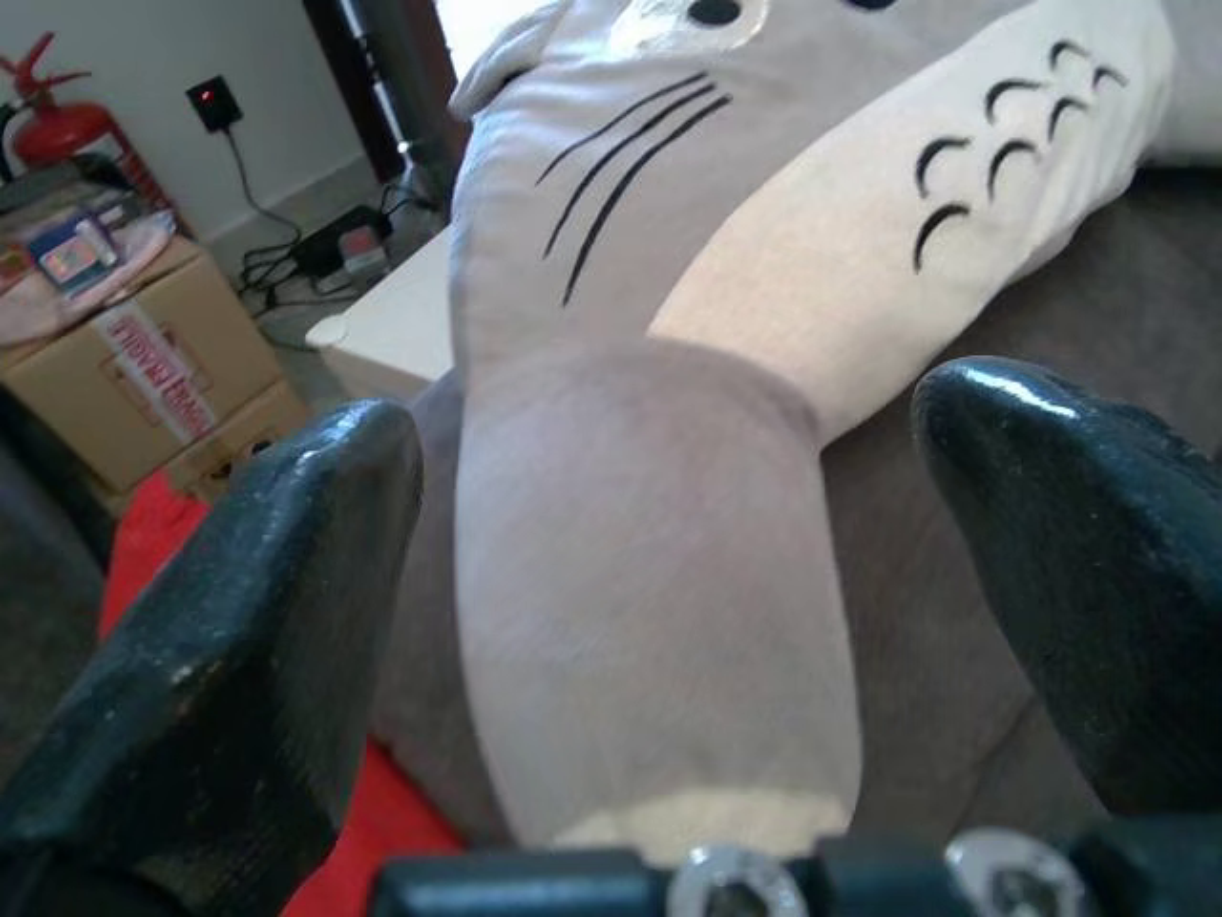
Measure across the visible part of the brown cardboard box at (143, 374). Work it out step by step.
Actual size ≈ 17.4 cm
Edge pixels: (103, 313), (189, 444)
Size in the image = √((189 - 103)² + (444 - 313)²) = 157 px
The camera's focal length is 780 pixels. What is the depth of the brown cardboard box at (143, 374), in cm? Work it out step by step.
Distance from the camera = focal length · actual size / size in the image = 780 · 17.4 / 157 = 86.4 cm
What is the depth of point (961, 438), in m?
0.09
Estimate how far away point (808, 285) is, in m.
0.25
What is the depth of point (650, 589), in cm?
19.4
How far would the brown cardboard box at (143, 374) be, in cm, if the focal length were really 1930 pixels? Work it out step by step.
Distance from the camera = focal length · actual size / size in the image = 1930 · 17.4 / 157 = 213.9 cm
